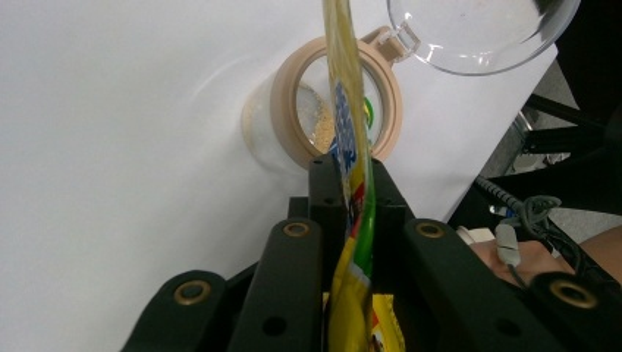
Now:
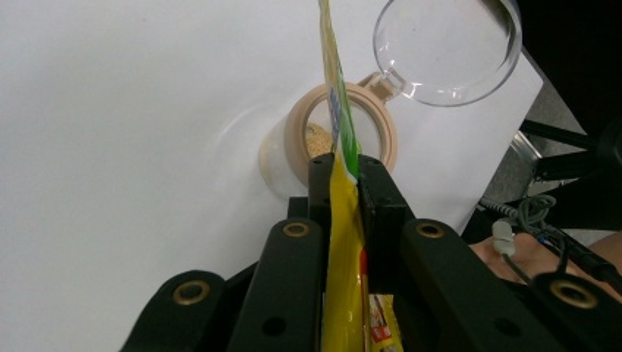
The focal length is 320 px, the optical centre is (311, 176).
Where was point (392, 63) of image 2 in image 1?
[406, 17]
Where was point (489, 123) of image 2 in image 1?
[496, 95]
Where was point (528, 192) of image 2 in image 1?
[515, 165]
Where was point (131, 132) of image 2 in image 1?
[86, 81]
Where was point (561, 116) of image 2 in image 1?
[557, 89]
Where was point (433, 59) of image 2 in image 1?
[458, 14]
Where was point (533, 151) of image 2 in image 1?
[524, 123]
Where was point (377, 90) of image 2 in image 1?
[385, 49]
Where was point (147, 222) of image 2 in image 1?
[108, 188]
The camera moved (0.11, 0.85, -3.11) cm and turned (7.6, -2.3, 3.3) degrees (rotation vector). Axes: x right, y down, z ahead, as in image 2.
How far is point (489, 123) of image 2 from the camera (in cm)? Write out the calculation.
Match in image 1: (496, 95)
Lens distortion: small
Without the rotation = (496, 95) rotated by (-7.6, 2.3, -3.3) degrees = (505, 127)
Parallax in x = 505 - 489 = 16 px
Pixels from centre = 505 - 311 = 194 px
Depth = (focal length * move right - pixels from centre * move ahead) / parallax = (320 * 0.11 - 194 * (-3.11)) / 16 = (35.2 - (-603.34)) / 16 = 638.54 / 16 = 39.9 cm
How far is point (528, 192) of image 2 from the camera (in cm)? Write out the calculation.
Match in image 1: (515, 165)
Lens distortion: small
Without the rotation = (515, 165) rotated by (-7.6, 2.3, -3.3) degrees = (534, 195)
Parallax in x = 534 - 528 = 6 px, too small to triangulate
Estimated depth ≈ 139.6 cm
